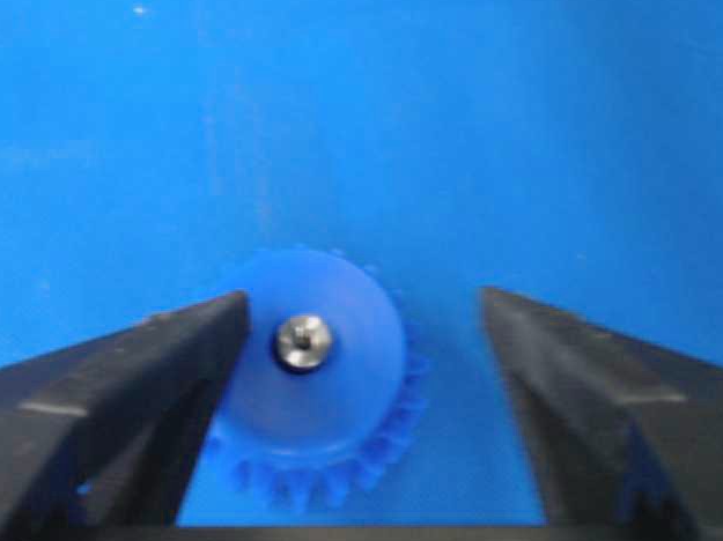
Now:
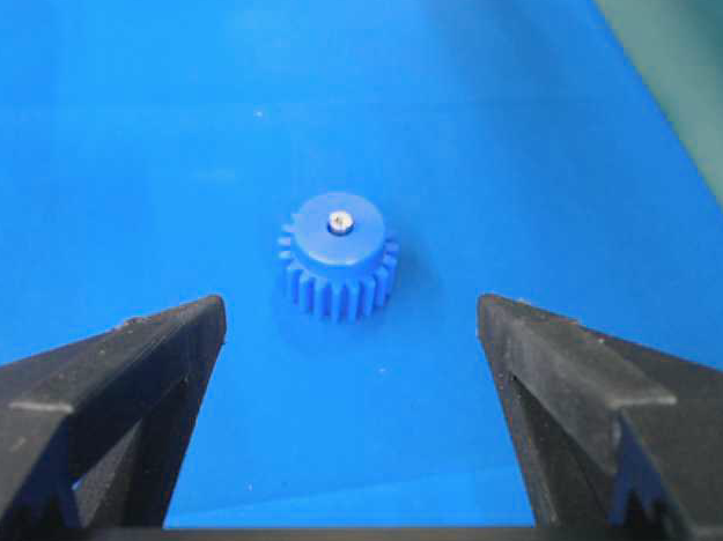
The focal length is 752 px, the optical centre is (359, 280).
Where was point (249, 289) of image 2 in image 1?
hidden
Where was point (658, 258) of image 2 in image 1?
out of view
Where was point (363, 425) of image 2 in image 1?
out of view
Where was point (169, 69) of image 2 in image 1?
out of view
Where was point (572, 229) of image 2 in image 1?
out of view
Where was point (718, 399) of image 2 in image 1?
on the gripper
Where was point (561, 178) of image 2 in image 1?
out of view
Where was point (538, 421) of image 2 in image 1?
on the gripper
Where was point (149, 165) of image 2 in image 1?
out of view
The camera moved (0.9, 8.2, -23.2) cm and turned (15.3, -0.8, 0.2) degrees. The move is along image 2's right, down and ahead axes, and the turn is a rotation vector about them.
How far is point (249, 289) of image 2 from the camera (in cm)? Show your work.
Match in image 1: hidden, so can't triangulate
Depth by eye ≈ 41.0 cm
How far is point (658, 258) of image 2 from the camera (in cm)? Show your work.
Match in image 1: out of view, so can't triangulate
Depth by eye ≈ 44.7 cm
